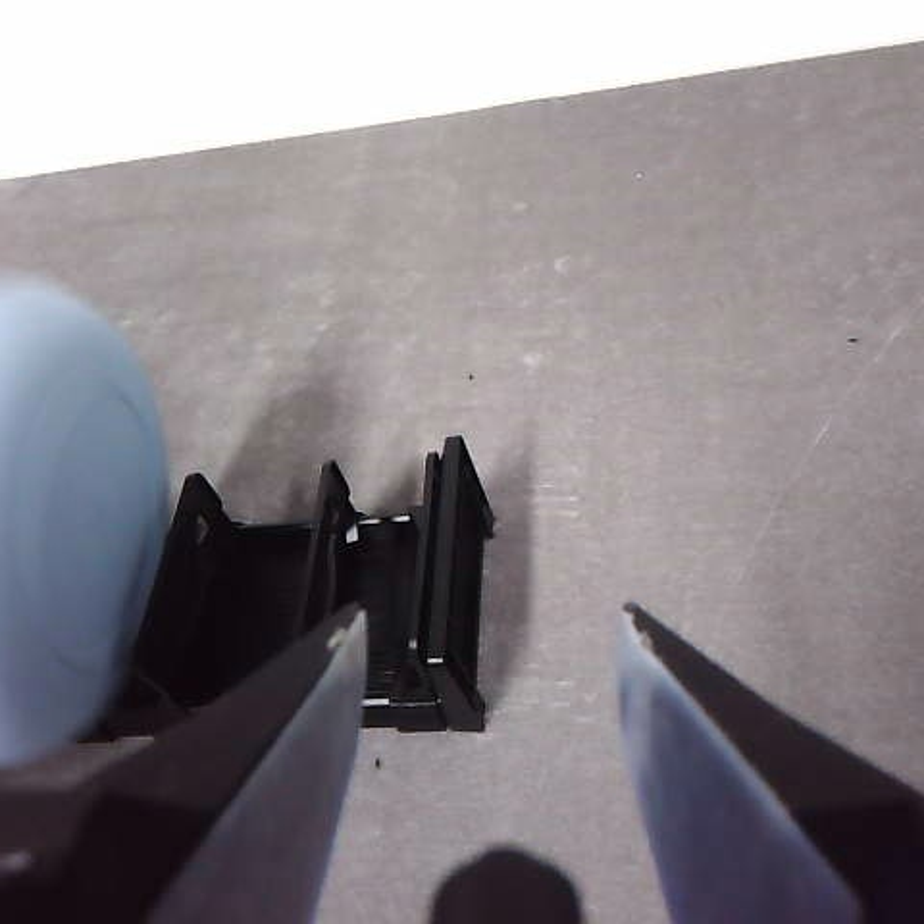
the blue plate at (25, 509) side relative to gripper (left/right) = Left.
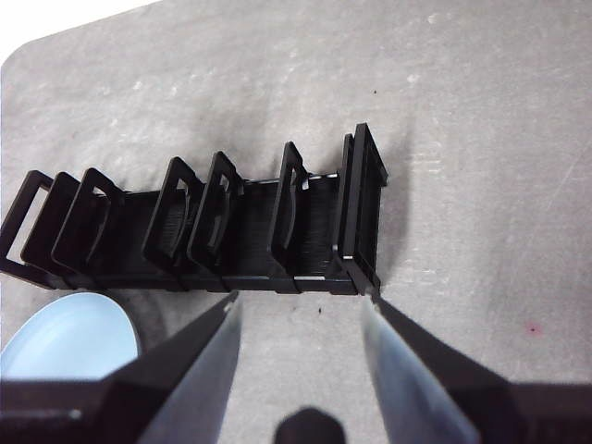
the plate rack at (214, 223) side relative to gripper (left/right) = Left.
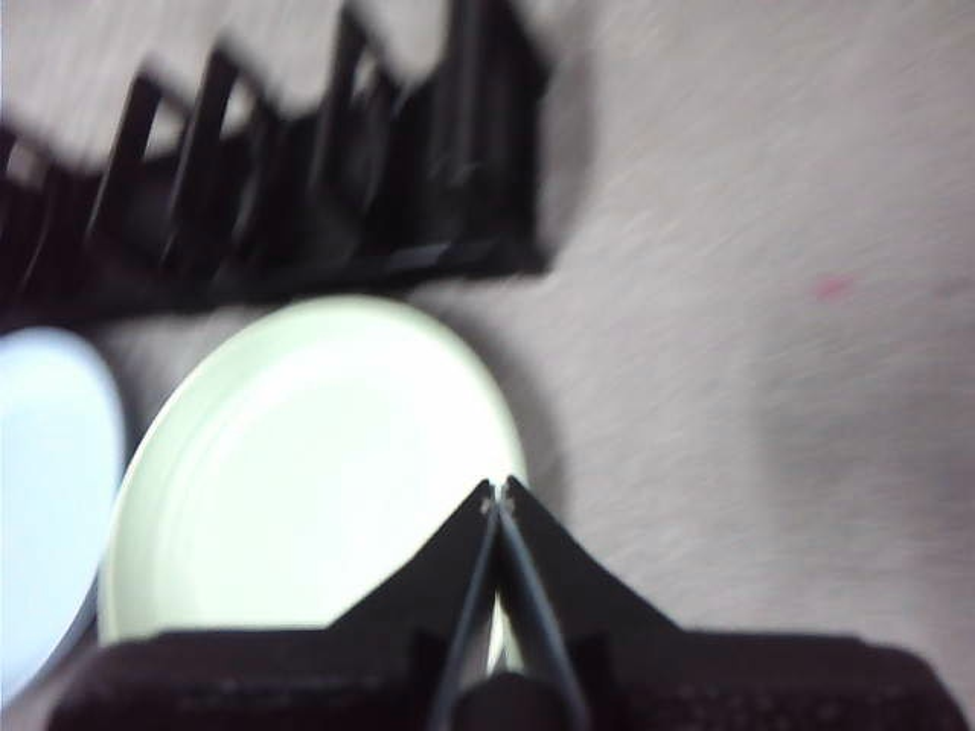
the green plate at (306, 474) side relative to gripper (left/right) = Left.
